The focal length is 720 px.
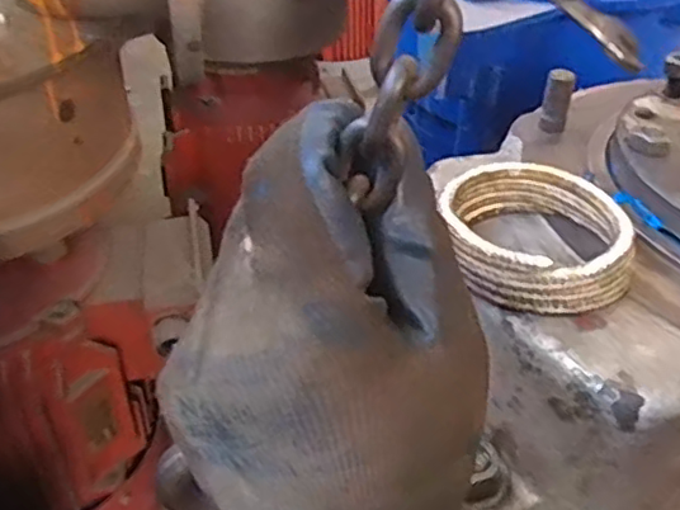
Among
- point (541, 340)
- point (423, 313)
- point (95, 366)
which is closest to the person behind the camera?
point (423, 313)

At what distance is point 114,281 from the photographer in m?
0.703

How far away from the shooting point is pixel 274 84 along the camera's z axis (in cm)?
103.8

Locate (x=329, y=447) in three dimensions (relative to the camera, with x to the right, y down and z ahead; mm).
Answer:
(-3, 48, 180)

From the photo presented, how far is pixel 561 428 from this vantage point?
0.281 m

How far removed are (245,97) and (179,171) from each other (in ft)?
0.573

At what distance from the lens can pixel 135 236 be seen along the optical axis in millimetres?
746

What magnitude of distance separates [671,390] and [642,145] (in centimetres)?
15.1

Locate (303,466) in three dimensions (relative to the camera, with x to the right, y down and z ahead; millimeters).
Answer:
(-9, 54, 183)

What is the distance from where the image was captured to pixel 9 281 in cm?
59.9

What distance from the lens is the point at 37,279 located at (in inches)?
24.70

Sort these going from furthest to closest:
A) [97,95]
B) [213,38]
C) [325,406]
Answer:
[213,38], [97,95], [325,406]

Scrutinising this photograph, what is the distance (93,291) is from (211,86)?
0.449 m

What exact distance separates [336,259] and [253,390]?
3.9cm

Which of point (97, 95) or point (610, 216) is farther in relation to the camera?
point (97, 95)

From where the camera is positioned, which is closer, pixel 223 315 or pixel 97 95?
pixel 223 315

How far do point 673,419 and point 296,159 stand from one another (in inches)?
6.76

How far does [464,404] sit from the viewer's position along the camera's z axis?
19.9 cm

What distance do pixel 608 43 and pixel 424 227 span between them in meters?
0.227

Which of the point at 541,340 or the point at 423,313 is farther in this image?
the point at 541,340

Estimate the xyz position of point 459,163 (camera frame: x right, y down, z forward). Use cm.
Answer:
(6.6, -5.1, 39.7)

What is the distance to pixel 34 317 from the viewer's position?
25.23 inches

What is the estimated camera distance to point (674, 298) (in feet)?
0.994
